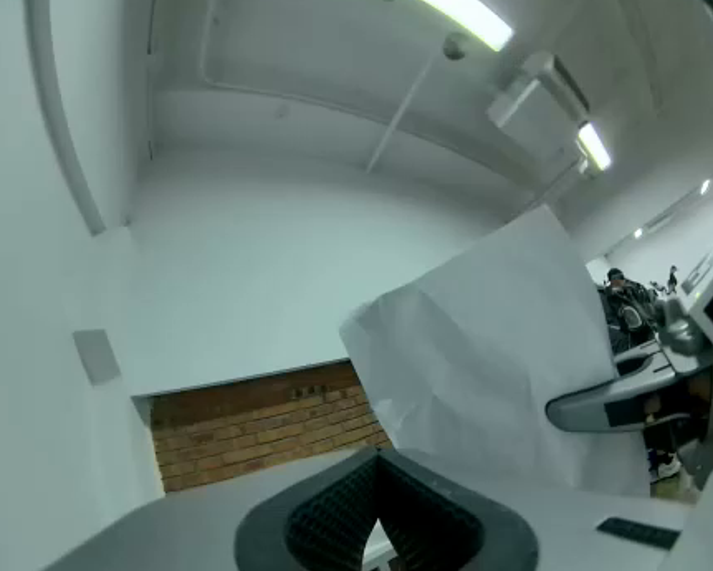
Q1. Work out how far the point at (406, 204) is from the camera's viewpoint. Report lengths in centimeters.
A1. 211.0 centimetres

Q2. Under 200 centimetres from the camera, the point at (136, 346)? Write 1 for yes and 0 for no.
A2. 1

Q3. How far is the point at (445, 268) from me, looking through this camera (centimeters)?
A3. 20.5 centimetres

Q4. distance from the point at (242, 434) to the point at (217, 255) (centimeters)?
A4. 88.9 centimetres

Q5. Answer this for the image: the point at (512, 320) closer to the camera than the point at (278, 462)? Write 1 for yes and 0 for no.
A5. 1

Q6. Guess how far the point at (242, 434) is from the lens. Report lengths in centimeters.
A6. 95.4 centimetres

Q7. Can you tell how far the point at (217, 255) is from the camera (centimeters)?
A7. 121.9 centimetres

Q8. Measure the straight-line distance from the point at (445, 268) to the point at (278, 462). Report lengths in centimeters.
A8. 117.8 centimetres

